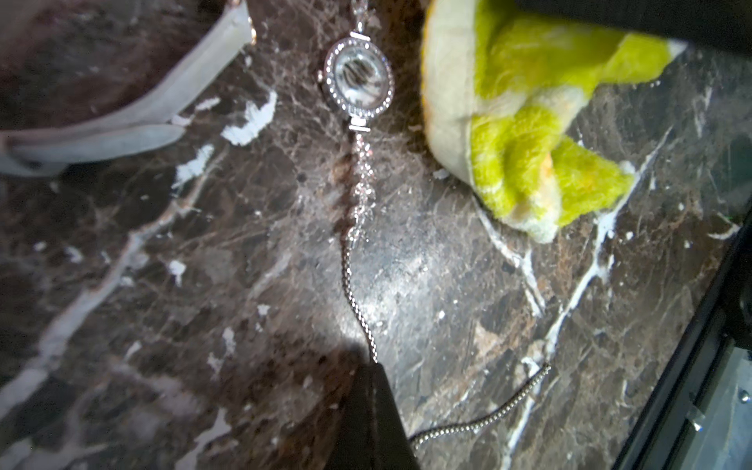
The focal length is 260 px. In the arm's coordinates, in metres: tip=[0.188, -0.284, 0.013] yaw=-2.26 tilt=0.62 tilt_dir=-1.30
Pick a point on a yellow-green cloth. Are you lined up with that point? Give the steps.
Yellow-green cloth: at (526, 135)
Where the gripper would land if lowered vertically: (366, 371)
Offset right in the image ≈ 0.048 m
Offset up in the image ≈ 0.080 m
Image right, in the arm's axes = (cos(yaw), sin(yaw)) = (cos(-2.26), sin(-2.26)) = (-0.636, -0.772)
Image up, in the arm's axes = (-sin(yaw), cos(yaw)) = (0.772, -0.636)
Move = offset right × image right + offset up × image up = 0.048 × (-0.636, -0.772) + 0.080 × (0.772, -0.636) = (0.031, -0.088) m
New position = tip + move = (0.188, -0.284) + (0.031, -0.088) = (0.219, -0.372) m
Length of the move = √(0.031² + (-0.088)²) = 0.093 m
Lined up (within 0.02 m)? 0.093 ≥ 0.02, so no
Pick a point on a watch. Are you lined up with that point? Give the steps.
Watch: at (358, 170)
Where the gripper would land if lowered vertically: (366, 371)
Offset right in the image ≈ -0.004 m
Offset up in the image ≈ 0.071 m
Image right, in the arm's axes = (cos(yaw), sin(yaw)) = (cos(-2.26), sin(-2.26)) = (-0.636, -0.772)
Image up, in the arm's axes = (-sin(yaw), cos(yaw)) = (0.772, -0.636)
Move = offset right × image right + offset up × image up = -0.004 × (-0.636, -0.772) + 0.071 × (0.772, -0.636) = (0.057, -0.042) m
New position = tip + move = (0.188, -0.284) + (0.057, -0.042) = (0.245, -0.326) m
Length of the move = √(0.057² + (-0.042)²) = 0.071 m
Lined up (within 0.02 m)? 0.071 ≥ 0.02, so no
